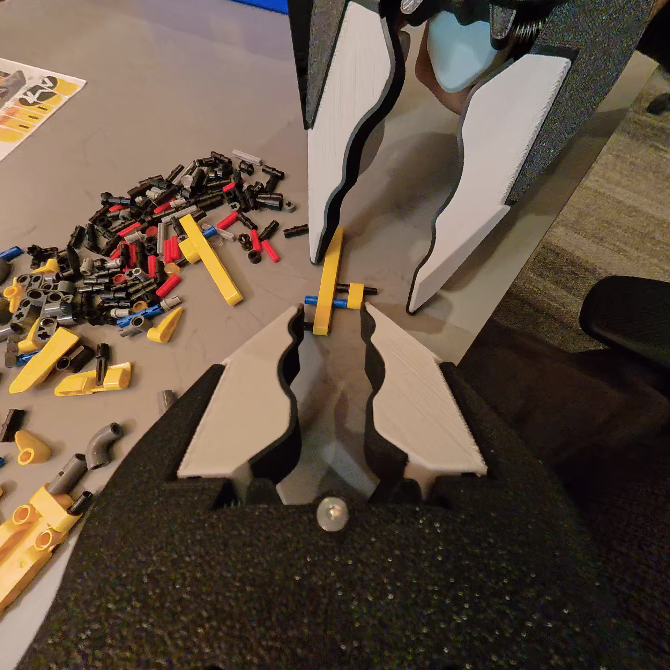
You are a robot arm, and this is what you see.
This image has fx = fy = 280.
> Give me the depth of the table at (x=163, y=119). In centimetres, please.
22.3 centimetres.
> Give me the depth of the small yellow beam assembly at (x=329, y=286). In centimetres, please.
15.9 centimetres.
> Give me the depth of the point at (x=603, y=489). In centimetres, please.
16.1 centimetres.
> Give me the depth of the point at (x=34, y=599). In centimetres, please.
11.8 centimetres.
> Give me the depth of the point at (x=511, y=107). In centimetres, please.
9.4 centimetres.
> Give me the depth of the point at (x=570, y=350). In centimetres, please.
88.5 centimetres.
